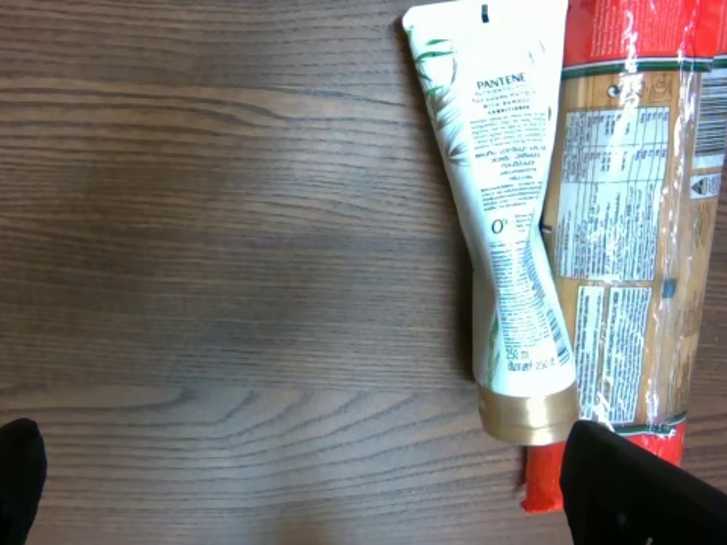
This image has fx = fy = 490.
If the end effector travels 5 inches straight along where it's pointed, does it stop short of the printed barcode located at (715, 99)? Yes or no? yes
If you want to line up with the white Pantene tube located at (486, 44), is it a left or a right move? right
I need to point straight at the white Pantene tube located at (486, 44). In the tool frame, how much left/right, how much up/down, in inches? right 3.4 inches, up 2.7 inches
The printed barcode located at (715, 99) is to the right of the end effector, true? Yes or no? yes
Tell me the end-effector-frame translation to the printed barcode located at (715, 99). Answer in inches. right 7.5 inches, up 1.8 inches, forward 6.5 inches
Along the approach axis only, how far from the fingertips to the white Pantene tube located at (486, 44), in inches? 6.8 inches
